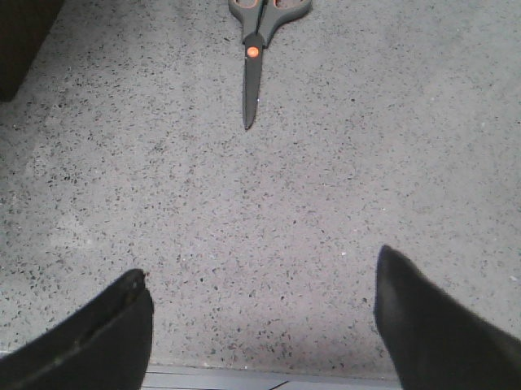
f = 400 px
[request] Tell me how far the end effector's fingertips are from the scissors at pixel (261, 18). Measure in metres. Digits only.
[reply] 0.321
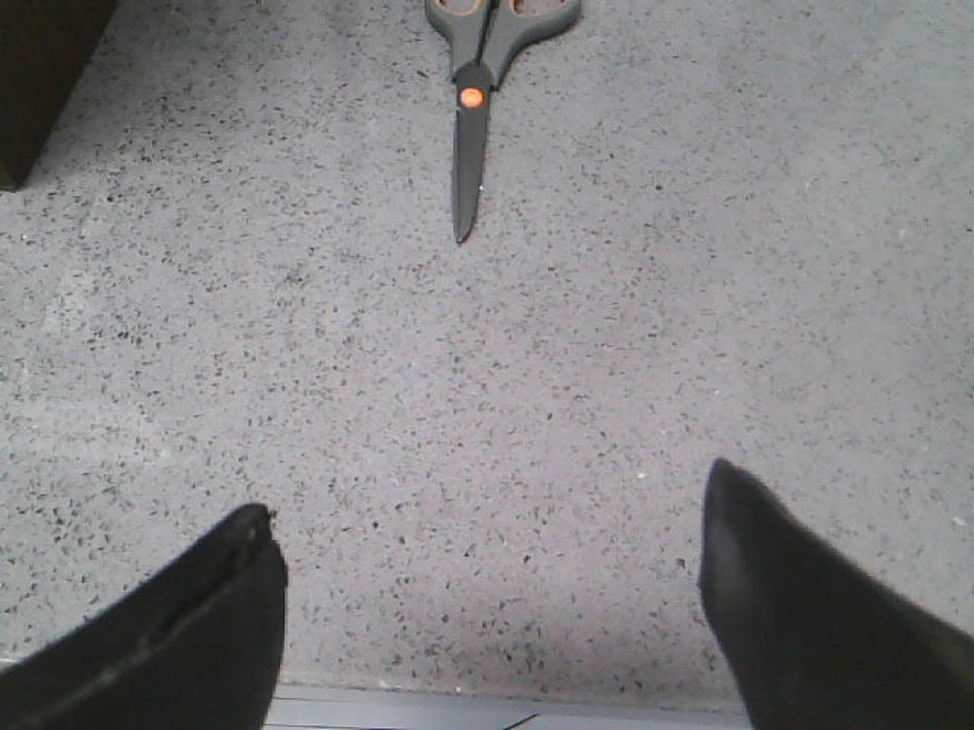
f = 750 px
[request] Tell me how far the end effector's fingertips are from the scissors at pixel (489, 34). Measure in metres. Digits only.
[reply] 0.318
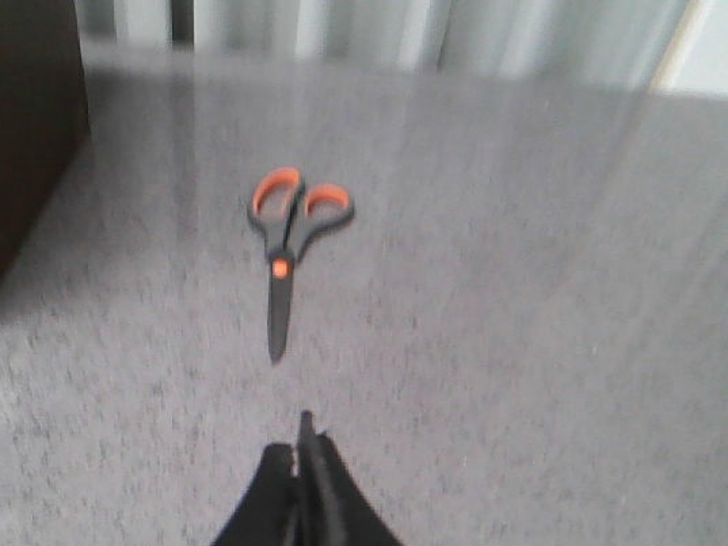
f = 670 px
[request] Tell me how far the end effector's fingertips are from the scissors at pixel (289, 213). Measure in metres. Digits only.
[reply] 0.384
